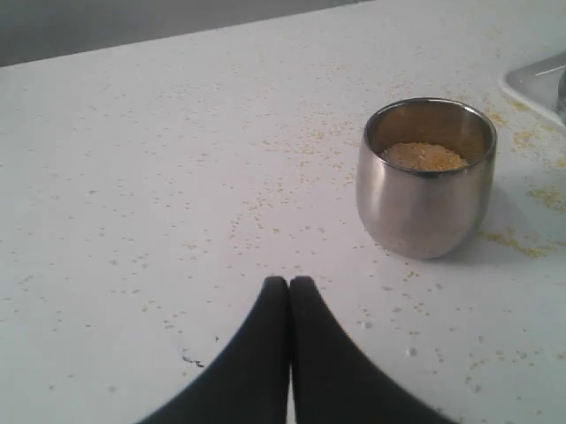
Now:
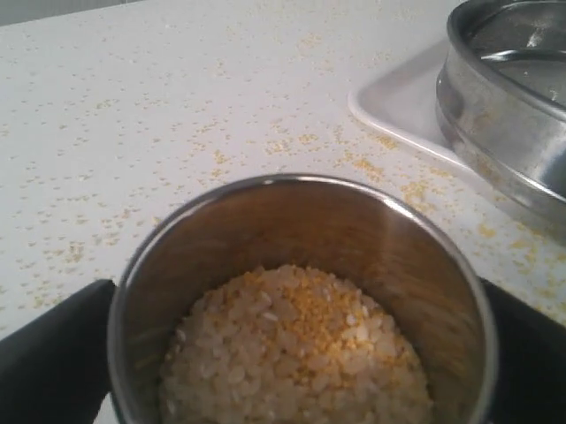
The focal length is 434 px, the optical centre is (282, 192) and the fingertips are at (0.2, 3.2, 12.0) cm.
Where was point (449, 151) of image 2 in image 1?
[556, 114]
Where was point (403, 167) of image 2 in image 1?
[522, 122]
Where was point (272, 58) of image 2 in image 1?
[457, 45]
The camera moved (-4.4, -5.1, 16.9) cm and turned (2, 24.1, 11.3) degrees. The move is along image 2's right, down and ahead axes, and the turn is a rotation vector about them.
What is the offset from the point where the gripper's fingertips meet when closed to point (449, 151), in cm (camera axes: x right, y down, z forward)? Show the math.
Same point in image 1: (556, 114)
Lens distortion: small
Without the rotation = (556, 114) rotated by (-2, -24.1, -11.3) degrees = (329, 111)
Shift in x = 329 - 449 = -120 px
Pixels from centre = 329 - 282 = 47 px
Depth = (focal length · move right - pixels from centre · move ahead) / shift = (434 · (-4.4) - 47 · 16.9) / (-120) = (-1909.6 - 794.3) / (-120) = -2703.9 / (-120) = 22.5 cm
Right of the camera = (x - centre x) · depth / focal length = (449 - 282) · 22.5 / 434 = 8.7 cm
Down from the camera = (y - centre y) · depth / focal length = (151 - 192) · 22.5 / 434 = -2.1 cm
Offset = (right, down, depth) - fingertips = (8.7, -2.1, 22.5) - (0.2, 3.2, 12.0) = (8.5, -5.3, 10.5) cm
Between the fingers? no
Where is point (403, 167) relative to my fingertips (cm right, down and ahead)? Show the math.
Same point in image 1: (522, 122)
Lens distortion: small
Without the rotation = (522, 122) rotated by (-2, -24.1, -11.3) degrees = (305, 121)
Shift in x = 305 - 403 = -98 px
Pixels from centre = 305 - 282 = 23 px
Depth = (focal length · move right - pixels from centre · move ahead) / shift = (434 · (-4.4) - 23 · 16.9) / (-98) = (-1909.6 - 388.7) / (-98) = -2298.3 / (-98) = 23.5 cm
Right of the camera = (x - centre x) · depth / focal length = (403 - 282) · 23.5 / 434 = 6.6 cm
Down from the camera = (y - centre y) · depth / focal length = (167 - 192) · 23.5 / 434 = -1.4 cm
Offset = (right, down, depth) - fingertips = (6.6, -1.4, 23.5) - (0.2, 3.2, 12.0) = (6.4, -4.6, 11.5) cm
Between the fingers? no
